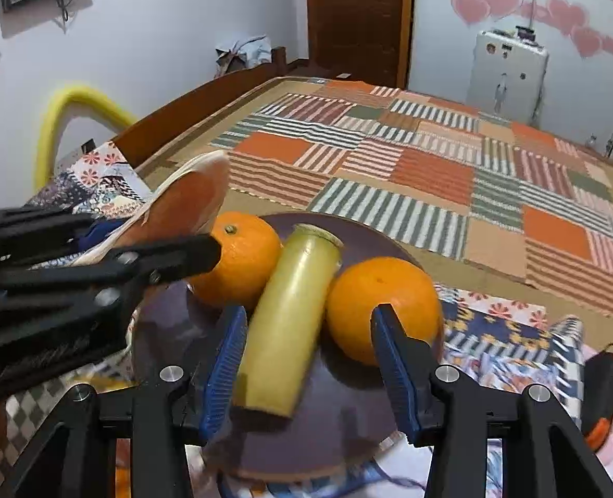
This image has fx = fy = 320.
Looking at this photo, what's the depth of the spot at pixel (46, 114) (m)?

roughly 0.834m

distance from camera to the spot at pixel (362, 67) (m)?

roughly 2.290m

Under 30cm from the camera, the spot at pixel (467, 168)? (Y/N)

N

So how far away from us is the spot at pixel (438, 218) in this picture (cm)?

roughly 55.9cm

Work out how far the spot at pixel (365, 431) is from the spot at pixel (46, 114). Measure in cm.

roughly 135.9cm

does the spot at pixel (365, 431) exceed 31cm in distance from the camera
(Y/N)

N

